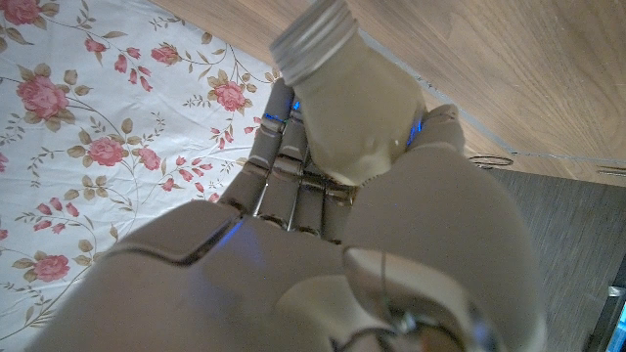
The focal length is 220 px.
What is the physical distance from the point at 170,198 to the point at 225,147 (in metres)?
0.14

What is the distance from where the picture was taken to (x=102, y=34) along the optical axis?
34.7 centimetres

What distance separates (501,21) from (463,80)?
0.11 metres

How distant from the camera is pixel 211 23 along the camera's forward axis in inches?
13.84

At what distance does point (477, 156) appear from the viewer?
2.050 feet

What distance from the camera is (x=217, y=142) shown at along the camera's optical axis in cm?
45.7

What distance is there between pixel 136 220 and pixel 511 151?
81.0 cm

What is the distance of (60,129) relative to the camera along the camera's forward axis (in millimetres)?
349

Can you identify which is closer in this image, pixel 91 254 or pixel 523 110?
pixel 523 110

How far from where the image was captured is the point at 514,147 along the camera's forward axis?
1.519 feet

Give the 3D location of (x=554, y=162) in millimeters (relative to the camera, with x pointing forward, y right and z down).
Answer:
(479, 541, -38)

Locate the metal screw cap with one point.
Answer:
[311, 40]

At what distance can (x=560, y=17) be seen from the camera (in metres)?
0.17

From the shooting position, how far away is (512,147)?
0.47 meters

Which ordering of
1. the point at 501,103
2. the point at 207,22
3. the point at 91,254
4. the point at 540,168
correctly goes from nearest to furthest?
the point at 501,103, the point at 207,22, the point at 91,254, the point at 540,168

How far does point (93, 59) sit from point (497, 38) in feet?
1.80

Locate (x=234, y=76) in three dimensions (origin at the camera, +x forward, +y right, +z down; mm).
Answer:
(445, -154, -199)

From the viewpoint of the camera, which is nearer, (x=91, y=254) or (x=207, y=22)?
(x=207, y=22)
